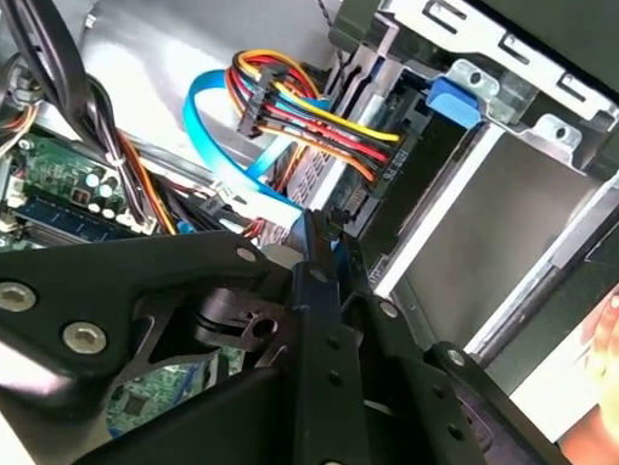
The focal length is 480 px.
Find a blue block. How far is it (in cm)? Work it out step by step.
Position in the image: (451, 100)
Edges: (431, 89), (480, 118)
Span in the image = sqrt((480 - 431)^2 + (118 - 89)^2) = 57 px
Actual span ≈ 1.8 cm
Depth = focal length * actual span / span in the image = 480 * 1.8 / 57 = 15.2 cm
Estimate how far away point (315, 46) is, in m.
0.283
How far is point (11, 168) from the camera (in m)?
0.294
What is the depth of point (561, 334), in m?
0.178
